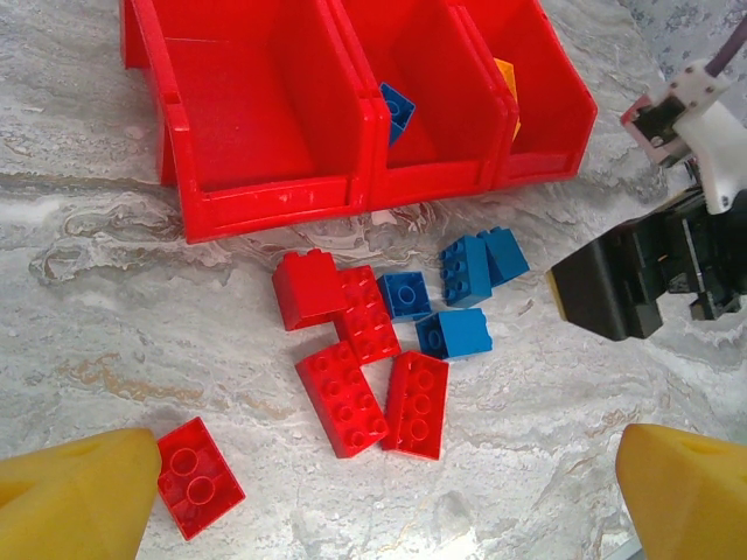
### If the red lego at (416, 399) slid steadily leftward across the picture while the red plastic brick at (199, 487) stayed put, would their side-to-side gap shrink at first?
yes

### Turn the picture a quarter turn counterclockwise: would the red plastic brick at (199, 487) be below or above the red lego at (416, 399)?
below

